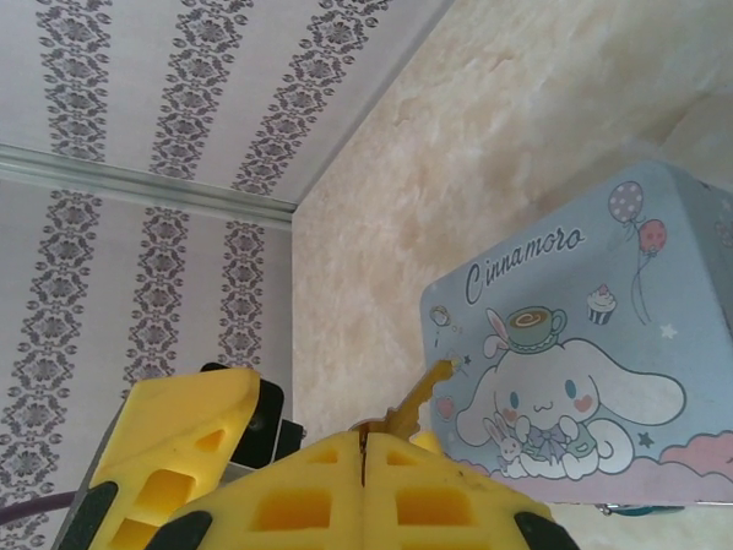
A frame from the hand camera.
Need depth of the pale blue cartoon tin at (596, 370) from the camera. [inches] 7.9 in
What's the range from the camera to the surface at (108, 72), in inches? 23.2 in
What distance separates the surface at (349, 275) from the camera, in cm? 60.8 cm
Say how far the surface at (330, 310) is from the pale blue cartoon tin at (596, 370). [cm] 47.2 cm
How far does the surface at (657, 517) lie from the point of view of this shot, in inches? 9.5 in
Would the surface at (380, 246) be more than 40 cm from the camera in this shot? yes
